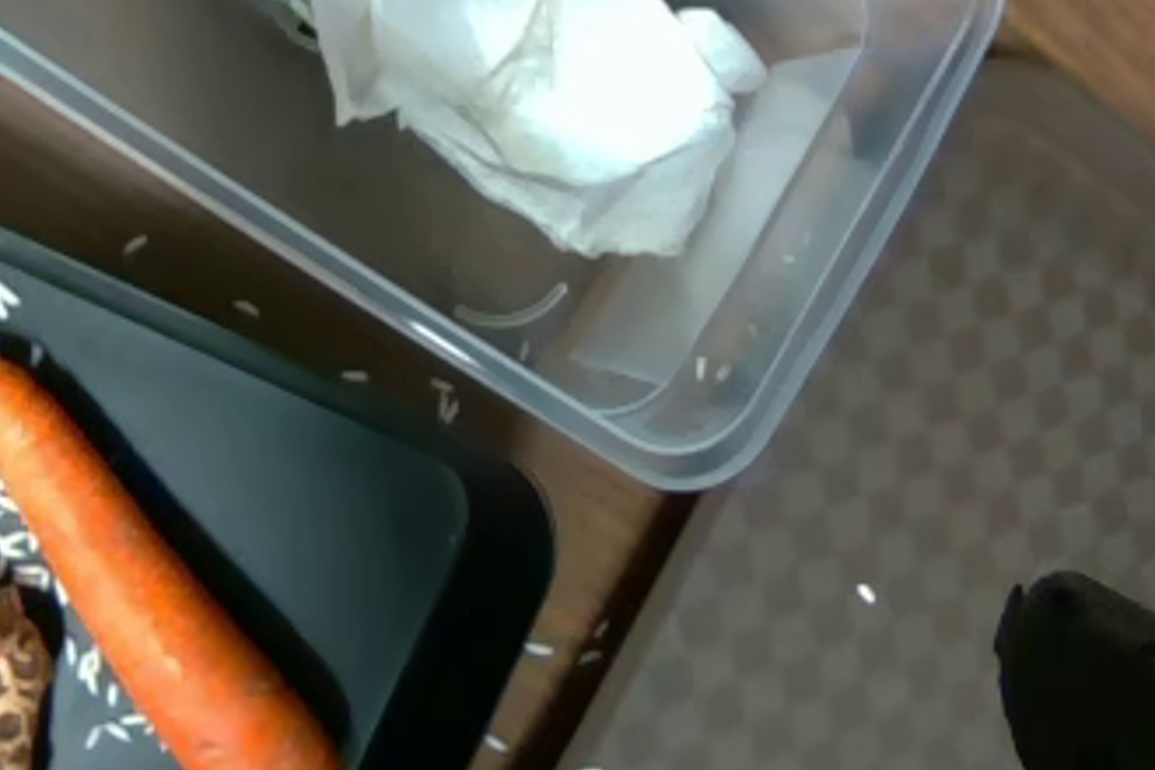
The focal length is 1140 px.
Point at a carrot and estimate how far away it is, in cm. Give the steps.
Position in the image: (246, 740)
Edge pixels: (94, 643), (190, 572)
Size in pixels = sqrt((190 - 94)^2 + (643 - 572)^2) = 119 px
Actual size: about 2.5 cm
Depth = focal length * actual size / size in pixels = 1140 * 2.5 / 119 = 23.9 cm
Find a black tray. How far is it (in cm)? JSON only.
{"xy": [365, 533], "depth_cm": 28.7}
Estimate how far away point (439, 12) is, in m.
0.262
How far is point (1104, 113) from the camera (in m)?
0.350
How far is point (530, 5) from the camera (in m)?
0.270
